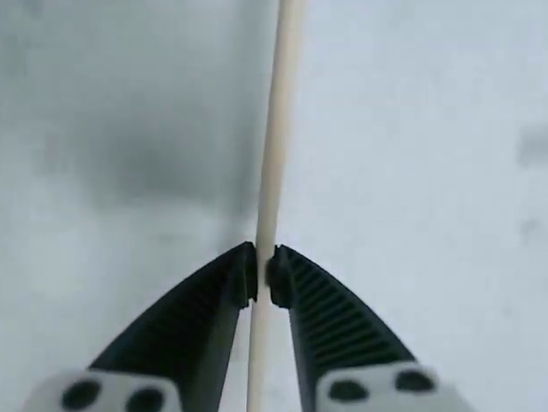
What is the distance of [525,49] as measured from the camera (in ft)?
0.397

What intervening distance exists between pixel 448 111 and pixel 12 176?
0.161m

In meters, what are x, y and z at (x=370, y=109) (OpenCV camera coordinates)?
(0.033, -0.033, 0.135)

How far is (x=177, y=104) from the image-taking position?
0.448ft

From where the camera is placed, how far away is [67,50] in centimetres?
13.6

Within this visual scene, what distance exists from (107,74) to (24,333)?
133 millimetres

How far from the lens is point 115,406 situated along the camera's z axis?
73 millimetres

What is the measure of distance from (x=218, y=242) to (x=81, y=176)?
2.29 inches

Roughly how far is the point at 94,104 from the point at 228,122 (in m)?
0.049

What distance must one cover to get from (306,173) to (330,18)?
0.171 ft

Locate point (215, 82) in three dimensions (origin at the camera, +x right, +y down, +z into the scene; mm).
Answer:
(-19, -40, 132)

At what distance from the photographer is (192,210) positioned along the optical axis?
0.157 m

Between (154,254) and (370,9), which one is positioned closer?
(370,9)

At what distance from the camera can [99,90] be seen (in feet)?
0.462

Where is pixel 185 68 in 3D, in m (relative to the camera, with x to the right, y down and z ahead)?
(-0.029, -0.045, 0.131)

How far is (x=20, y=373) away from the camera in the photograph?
20.5cm

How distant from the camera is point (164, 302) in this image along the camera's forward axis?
0.103 metres

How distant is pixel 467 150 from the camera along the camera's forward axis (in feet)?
0.452

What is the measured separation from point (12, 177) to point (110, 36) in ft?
0.225
